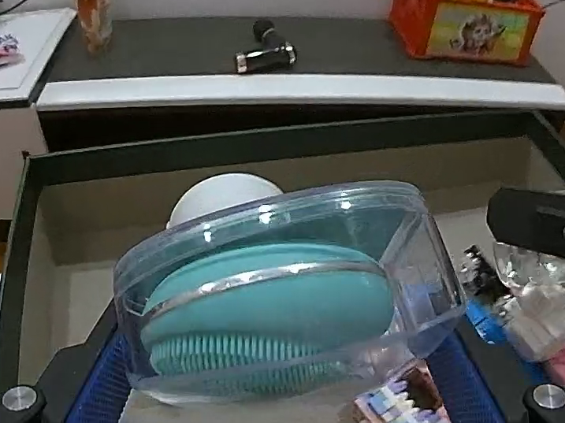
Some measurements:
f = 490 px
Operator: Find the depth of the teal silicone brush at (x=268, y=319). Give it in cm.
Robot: 8.3
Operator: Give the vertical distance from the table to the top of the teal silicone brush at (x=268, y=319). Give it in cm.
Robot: 12.5
